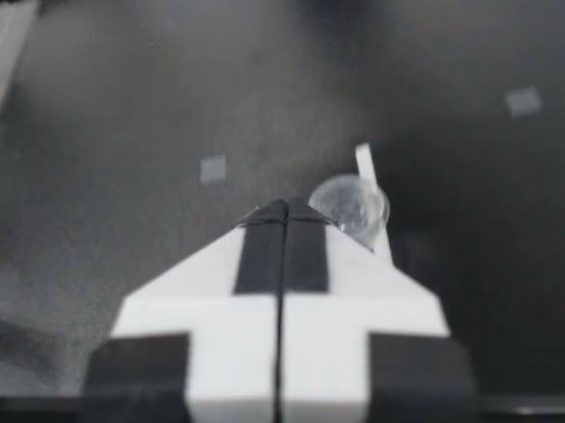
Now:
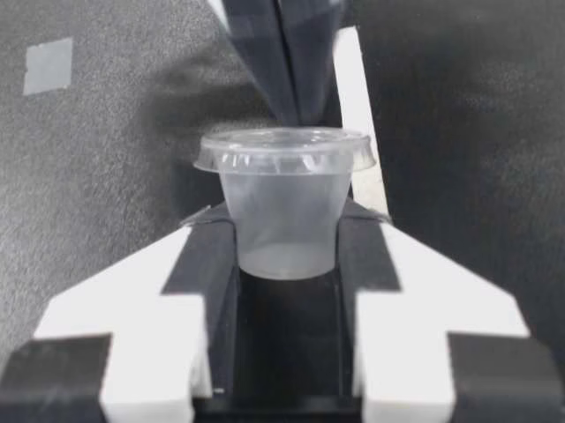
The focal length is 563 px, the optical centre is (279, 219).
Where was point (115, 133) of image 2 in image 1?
[247, 202]
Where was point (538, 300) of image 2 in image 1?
[445, 257]
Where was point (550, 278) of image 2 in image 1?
[450, 247]
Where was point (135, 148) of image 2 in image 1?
[257, 207]
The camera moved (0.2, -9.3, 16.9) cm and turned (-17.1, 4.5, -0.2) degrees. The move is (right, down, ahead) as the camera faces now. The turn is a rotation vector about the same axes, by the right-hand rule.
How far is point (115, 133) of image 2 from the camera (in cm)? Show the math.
In image 1: (247, 202)
Lens distortion: small
With the camera's turn undone = (247, 202) rotated by (17.1, -4.5, 0.2) degrees = (199, 26)
Disparity in y = 26 - 133 = -107 px
Pixels from centre = 26 - 219 = -193 px
Depth = (focal length · move down - pixels from centre · move ahead) / disparity = (563 · (-9.3) - (-193) · 16.9) / (-107) = (-5235.9 - (-3261.7)) / (-107) = -1974.2 / (-107) = 18.5 cm
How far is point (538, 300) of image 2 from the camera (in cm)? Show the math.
In image 1: (445, 257)
Lens distortion: small
With the camera's turn undone = (445, 257) rotated by (17.1, -4.5, 0.2) degrees = (401, 88)
Disparity in y = 88 - 300 = -212 px
Pixels from centre = 88 - 219 = -131 px
Depth = (focal length · move down - pixels from centre · move ahead) / disparity = (563 · (-9.3) - (-131) · 16.9) / (-212) = (-5235.9 - (-2213.9)) / (-212) = -3022 / (-212) = 14.3 cm
